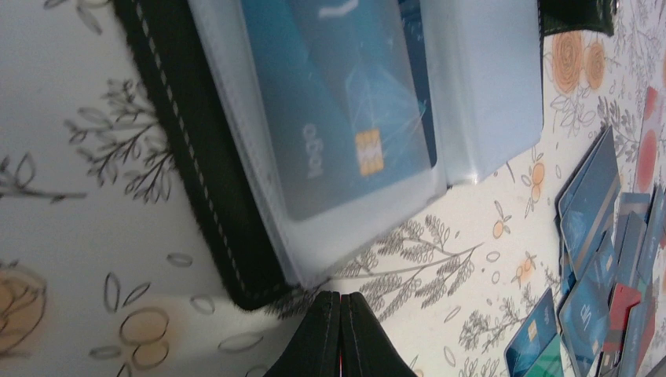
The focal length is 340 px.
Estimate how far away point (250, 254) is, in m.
0.080
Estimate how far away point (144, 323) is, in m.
0.070
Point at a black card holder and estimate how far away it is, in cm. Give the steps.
Pixel: (158, 23)
Edges: (174, 158), (231, 136)
Apparent size = √((231 − 174)² + (158 − 136)²) = 61 px
Real size ≈ 1.2 cm
Depth = focal length × real size / apparent size = 340 × 1.2 / 61 = 6.7 cm
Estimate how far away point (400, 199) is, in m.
0.102
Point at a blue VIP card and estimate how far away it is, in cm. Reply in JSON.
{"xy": [590, 207], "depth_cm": 20.9}
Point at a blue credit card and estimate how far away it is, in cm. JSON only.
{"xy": [343, 111], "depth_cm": 8.2}
